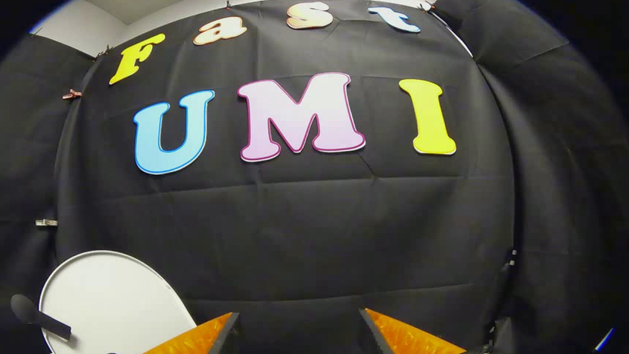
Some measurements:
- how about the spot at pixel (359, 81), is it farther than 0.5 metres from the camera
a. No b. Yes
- b
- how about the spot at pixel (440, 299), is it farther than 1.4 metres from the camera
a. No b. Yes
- a
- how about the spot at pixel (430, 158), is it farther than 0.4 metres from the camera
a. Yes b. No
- a
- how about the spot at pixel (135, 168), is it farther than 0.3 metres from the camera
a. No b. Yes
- b
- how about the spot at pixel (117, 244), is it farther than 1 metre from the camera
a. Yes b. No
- b
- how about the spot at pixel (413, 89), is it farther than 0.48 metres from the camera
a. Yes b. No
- a
